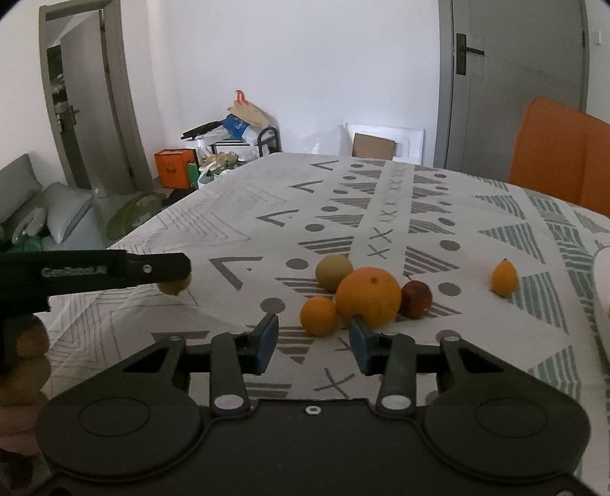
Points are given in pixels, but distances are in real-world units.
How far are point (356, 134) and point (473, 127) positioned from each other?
68.0 centimetres

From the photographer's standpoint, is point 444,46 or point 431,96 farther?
point 431,96

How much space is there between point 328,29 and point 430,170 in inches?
56.65

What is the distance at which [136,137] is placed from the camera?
2.04 metres

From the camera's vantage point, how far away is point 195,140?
177.7 centimetres

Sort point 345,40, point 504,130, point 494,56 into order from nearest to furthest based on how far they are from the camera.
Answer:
1. point 494,56
2. point 504,130
3. point 345,40

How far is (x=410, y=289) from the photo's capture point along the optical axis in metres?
0.18

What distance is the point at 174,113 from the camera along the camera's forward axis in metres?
2.02

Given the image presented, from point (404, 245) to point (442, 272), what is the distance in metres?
0.04

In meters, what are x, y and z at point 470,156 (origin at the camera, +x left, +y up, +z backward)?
(-0.874, 0.535, -1.352)

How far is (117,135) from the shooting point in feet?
6.53

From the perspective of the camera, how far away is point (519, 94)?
1024 mm

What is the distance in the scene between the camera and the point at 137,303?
0.689 feet

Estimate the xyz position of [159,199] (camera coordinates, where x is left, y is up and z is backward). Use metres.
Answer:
(1.324, 0.455, -2.167)

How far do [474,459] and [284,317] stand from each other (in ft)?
0.56

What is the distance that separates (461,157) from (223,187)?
56.93 inches

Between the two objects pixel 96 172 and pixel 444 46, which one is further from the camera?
pixel 96 172

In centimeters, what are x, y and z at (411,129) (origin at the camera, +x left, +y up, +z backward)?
(-54.8, 69.0, -142.7)

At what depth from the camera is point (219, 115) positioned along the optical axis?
6.150ft

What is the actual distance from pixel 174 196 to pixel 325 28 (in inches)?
67.81

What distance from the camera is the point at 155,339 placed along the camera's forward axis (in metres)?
0.18

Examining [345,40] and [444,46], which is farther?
[345,40]

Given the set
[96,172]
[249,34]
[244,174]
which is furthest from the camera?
[96,172]
